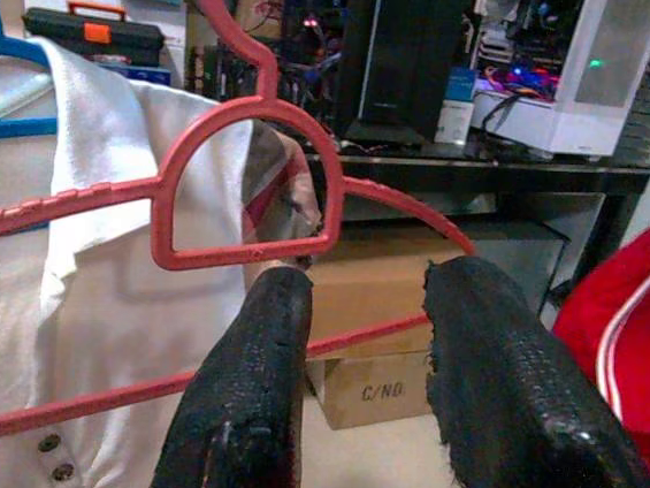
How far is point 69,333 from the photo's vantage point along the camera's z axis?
0.27 meters

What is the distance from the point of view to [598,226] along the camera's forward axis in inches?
48.64

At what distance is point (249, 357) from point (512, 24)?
1.39 metres

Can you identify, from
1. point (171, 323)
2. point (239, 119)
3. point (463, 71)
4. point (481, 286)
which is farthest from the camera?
point (463, 71)

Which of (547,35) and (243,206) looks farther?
(547,35)

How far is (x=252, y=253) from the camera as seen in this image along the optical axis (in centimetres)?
23.5

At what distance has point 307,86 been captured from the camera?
0.89m

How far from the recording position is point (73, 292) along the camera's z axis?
261 millimetres

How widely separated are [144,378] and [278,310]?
0.26 metres

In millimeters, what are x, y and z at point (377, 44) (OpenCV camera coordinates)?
(89, -341, 786)

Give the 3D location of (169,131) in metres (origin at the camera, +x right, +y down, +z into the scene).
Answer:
(-0.091, -0.066, 0.272)

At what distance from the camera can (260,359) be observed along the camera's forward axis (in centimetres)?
6.8

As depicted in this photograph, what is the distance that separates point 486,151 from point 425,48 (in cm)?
27.6

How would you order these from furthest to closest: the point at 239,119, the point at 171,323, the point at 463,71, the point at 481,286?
the point at 463,71
the point at 171,323
the point at 239,119
the point at 481,286

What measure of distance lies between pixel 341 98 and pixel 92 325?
651mm

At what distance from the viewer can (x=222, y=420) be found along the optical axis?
0.06m

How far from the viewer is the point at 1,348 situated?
0.26 m

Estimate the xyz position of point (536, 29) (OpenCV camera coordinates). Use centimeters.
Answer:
(53.9, -54.8, 116.5)

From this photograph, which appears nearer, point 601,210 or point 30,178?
point 30,178

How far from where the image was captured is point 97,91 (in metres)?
0.24

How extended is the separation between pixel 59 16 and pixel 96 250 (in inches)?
40.35

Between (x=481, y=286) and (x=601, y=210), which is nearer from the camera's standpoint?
(x=481, y=286)

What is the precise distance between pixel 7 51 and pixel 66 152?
0.170 ft
